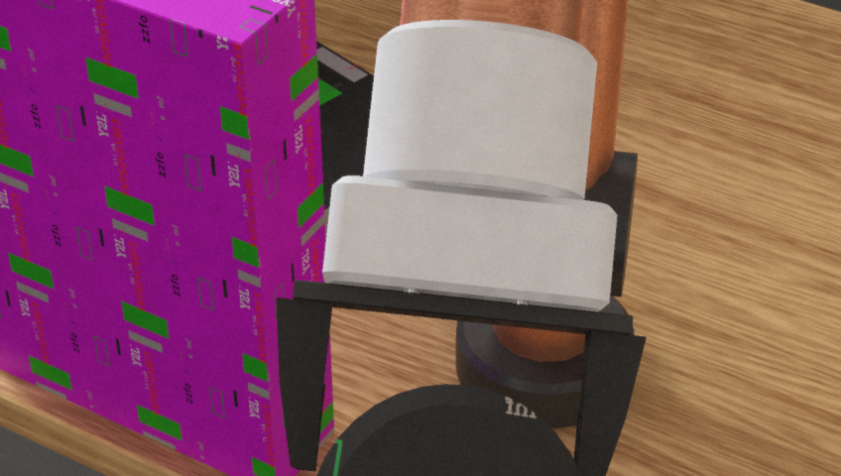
[request] Which is closer: pixel (x=190, y=366), pixel (x=785, y=105)? Tell me briefly.
[reply] Pixel (x=190, y=366) is closer.
[request] Which sits closer to the camera, pixel (x=440, y=113) or pixel (x=745, y=98), in this frame? Tell me briefly.
[reply] Pixel (x=440, y=113) sits closer.
[request] Guess how far pixel (x=216, y=386) is from the lens. Give it in cm. Roughly is fine. Tell me briefly.
[reply] Somewhere near 92 cm.
[request] Depth estimate for pixel (x=550, y=65), please. Give it in cm. Roughly is fine. Tell me briefly.
[reply] The depth is 55 cm.
[request] Distance from pixel (x=190, y=366) to pixel (x=571, y=193), in cm? Roughly is fine. Tell me briefly.
[reply] Close to 41 cm.
[request] Along the viewing direction, how far away is pixel (x=571, y=193), in cm? Roughly is fine. Tell me briefly.
[reply] Roughly 56 cm from the viewpoint.
